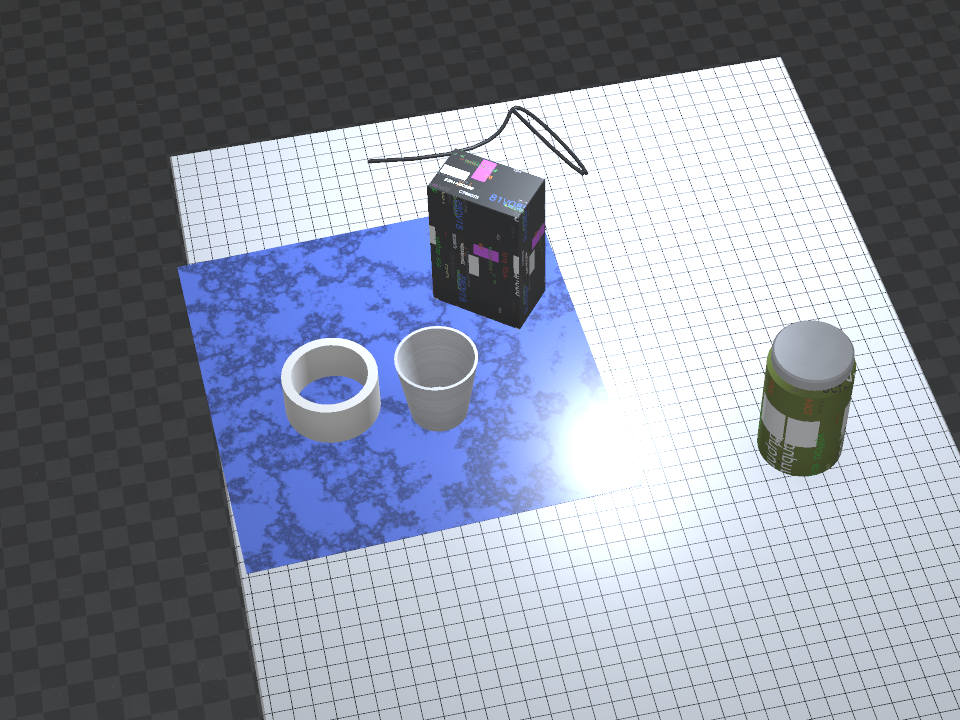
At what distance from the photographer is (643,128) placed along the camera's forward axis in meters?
2.379

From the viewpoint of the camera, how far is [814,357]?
6.463 ft

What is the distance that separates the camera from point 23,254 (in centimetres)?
354.7

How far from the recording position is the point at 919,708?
1.896 m

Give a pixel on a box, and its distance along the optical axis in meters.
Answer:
(487, 237), 2.108 meters

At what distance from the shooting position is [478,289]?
2175 millimetres

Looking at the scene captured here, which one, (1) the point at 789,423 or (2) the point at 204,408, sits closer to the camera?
(1) the point at 789,423

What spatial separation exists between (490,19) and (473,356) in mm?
1924

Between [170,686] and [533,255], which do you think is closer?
[533,255]

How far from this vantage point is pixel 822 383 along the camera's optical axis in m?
1.954

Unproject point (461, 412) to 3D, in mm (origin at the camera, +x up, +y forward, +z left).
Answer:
(-52, 2097, 18)

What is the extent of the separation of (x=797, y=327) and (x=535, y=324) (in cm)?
31.4

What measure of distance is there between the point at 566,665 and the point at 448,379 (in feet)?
1.127

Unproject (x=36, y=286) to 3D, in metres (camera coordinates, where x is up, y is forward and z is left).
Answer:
(0.121, 3.500, 0.728)

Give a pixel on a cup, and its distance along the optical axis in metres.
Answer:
(437, 375), 2.131 metres

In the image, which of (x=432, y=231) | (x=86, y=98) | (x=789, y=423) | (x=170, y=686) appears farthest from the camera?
(x=86, y=98)

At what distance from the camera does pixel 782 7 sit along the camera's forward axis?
389.9cm

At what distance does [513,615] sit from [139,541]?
4.303 ft

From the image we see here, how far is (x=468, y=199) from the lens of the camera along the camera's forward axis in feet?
6.834
